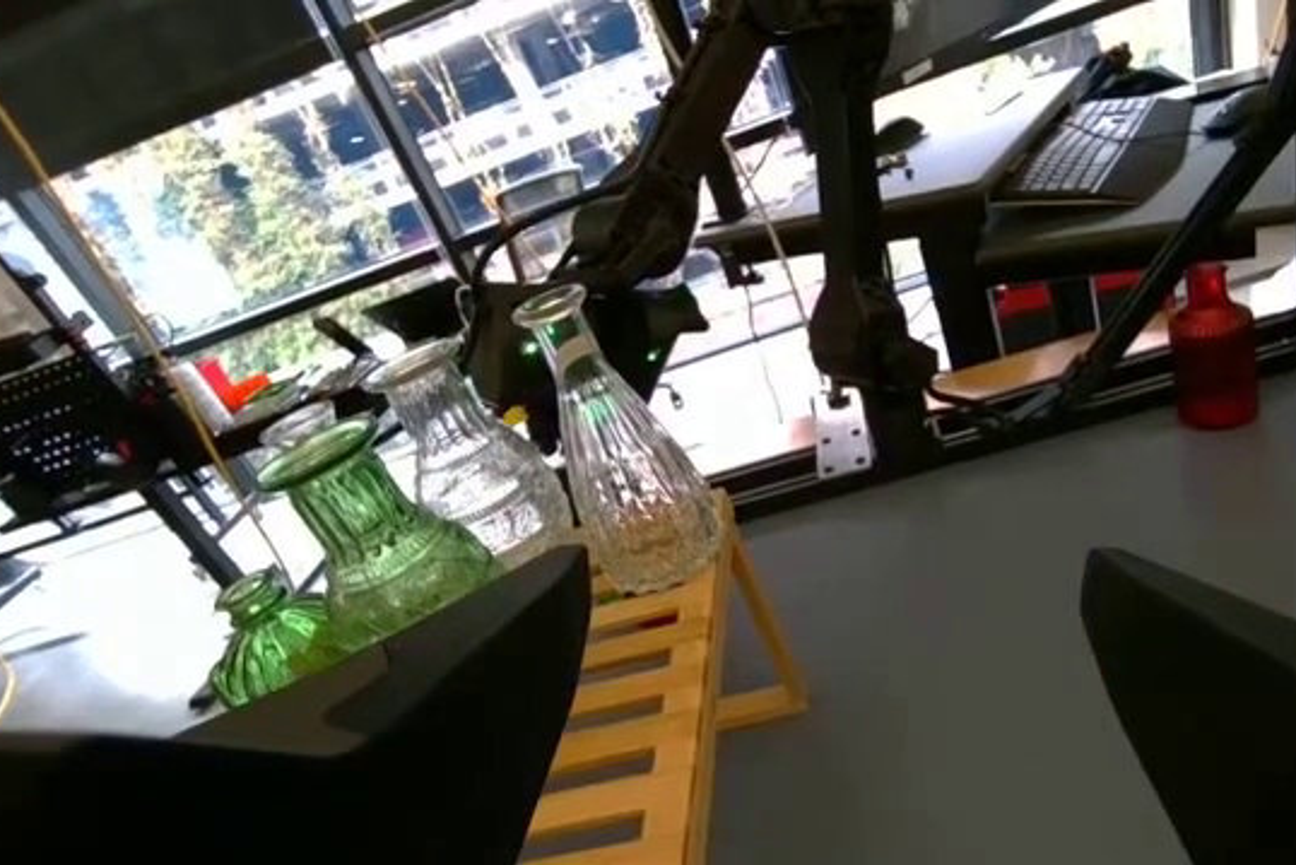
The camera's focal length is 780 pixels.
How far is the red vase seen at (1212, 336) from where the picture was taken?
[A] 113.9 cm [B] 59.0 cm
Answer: B
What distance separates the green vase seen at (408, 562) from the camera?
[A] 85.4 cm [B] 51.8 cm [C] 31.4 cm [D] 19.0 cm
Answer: C
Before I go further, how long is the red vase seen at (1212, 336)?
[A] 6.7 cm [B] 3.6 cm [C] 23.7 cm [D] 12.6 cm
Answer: D
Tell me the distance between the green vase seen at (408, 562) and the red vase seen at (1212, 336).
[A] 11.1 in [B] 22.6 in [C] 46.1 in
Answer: B
